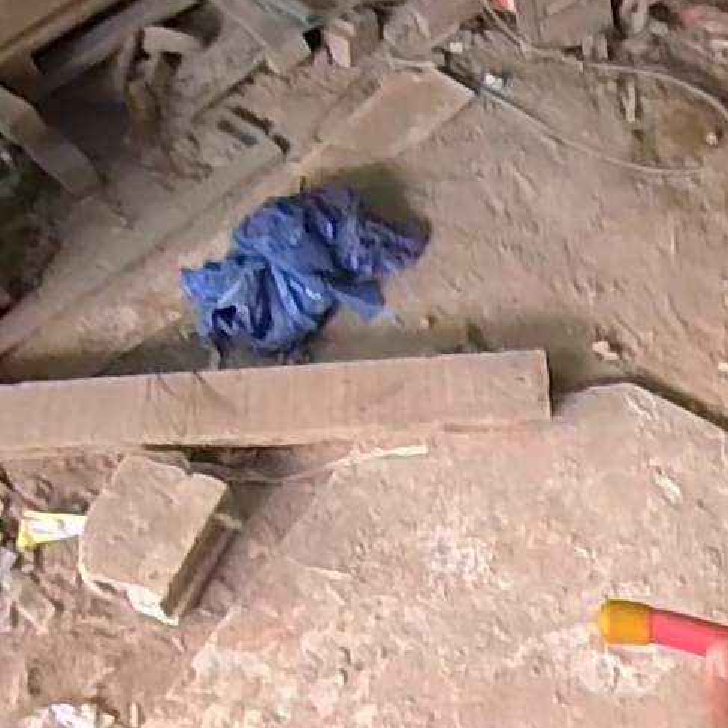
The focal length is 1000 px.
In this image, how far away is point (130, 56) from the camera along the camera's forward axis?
2097 millimetres

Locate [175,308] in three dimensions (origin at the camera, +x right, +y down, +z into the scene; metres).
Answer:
(-0.334, -0.098, 1.791)

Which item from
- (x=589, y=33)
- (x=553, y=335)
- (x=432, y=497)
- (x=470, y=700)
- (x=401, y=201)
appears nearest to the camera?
(x=470, y=700)

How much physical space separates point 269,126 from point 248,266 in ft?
1.430

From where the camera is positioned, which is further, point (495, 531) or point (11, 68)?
point (11, 68)

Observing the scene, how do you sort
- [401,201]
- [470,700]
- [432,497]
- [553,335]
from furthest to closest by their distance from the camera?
1. [401,201]
2. [553,335]
3. [432,497]
4. [470,700]

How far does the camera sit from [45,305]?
184.1 centimetres

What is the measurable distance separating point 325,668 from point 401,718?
4.82 inches

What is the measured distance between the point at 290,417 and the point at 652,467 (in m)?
0.551

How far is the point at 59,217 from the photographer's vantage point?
207.8 centimetres

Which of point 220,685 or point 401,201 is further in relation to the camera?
point 401,201

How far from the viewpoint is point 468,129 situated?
1.910 meters

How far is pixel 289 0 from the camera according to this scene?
2034mm

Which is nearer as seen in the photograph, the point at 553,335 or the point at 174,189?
the point at 553,335

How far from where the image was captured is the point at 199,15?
2.181 m

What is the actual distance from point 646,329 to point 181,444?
77.4 cm

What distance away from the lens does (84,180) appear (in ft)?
6.527

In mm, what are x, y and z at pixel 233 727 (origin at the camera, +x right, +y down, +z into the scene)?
(-169, 472, 1320)

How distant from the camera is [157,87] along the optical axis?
206.7 centimetres

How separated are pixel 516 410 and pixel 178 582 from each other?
0.544 metres

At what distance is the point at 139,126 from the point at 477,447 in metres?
1.022

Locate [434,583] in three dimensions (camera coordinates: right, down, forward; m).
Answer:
(0.099, 0.308, 1.409)

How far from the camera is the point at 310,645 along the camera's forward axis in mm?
1384
